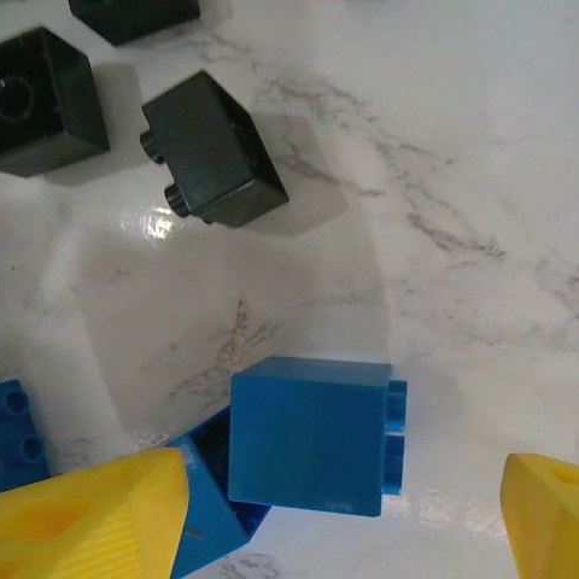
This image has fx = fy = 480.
Operator: Give the fingertip-relative position of the small black plastic brick near (x=27, y=93), gripper frame.
Robot: left: 9.1 cm / up: 6.8 cm / forward: 7.5 cm
Operator: Want to know: the blue lego near (x=316, y=425) or the glossy square blue brick near (x=220, y=525), nearer the gripper tips?
Robot: the blue lego
